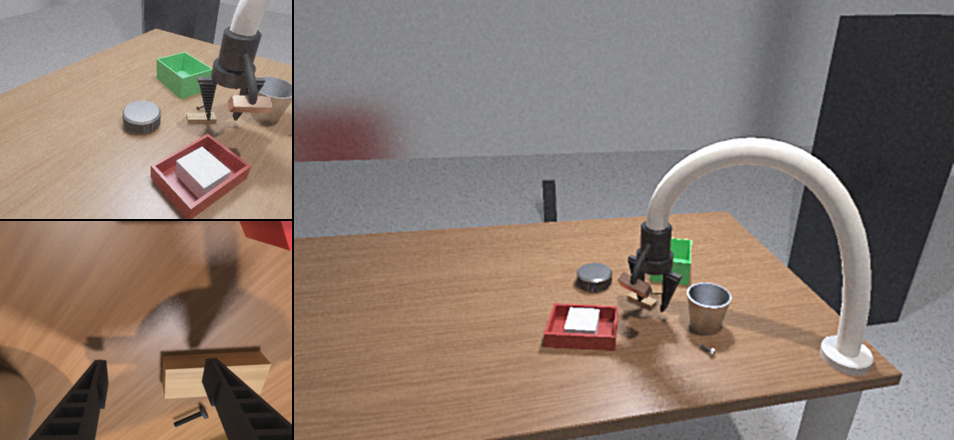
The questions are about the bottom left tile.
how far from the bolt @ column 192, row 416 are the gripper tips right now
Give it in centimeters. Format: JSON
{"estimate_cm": 7.1}
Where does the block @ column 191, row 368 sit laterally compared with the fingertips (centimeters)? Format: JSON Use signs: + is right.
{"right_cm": 2.2}
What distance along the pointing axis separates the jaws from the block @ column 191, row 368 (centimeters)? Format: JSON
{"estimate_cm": 0.9}
